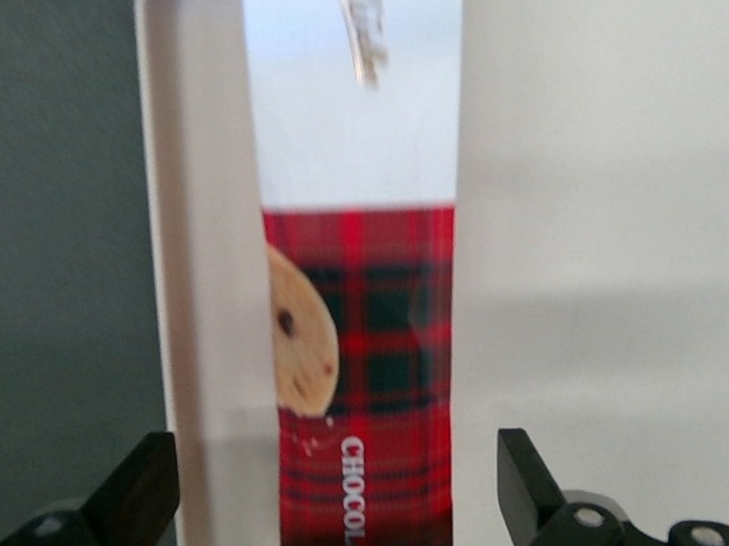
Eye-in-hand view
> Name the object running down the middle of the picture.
A cookie package
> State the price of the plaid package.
I can't tell the package's price from this photo.
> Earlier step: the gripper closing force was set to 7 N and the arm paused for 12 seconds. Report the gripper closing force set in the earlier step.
The gripper closing force was set to 7 N.
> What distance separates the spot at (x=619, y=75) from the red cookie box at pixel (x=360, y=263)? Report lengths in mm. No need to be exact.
137
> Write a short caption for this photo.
Plaid cookie package between gripper jaws
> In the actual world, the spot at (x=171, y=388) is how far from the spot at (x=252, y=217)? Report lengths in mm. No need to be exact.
65
